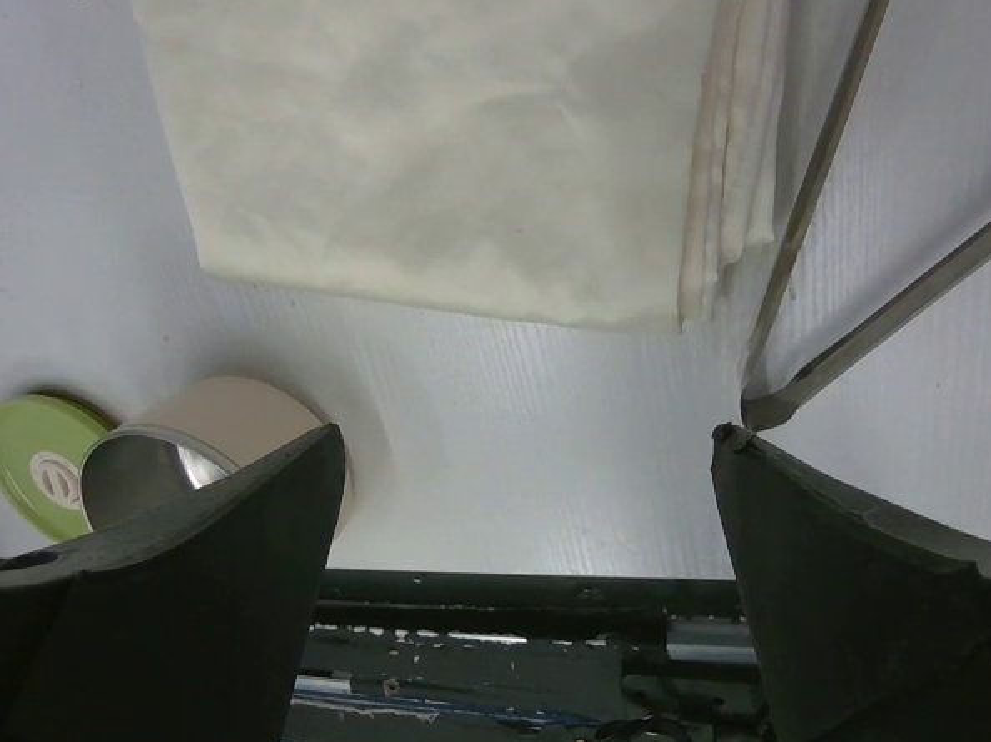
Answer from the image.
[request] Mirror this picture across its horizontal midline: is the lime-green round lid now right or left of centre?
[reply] Left.
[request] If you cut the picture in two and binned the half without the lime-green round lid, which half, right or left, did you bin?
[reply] Right.
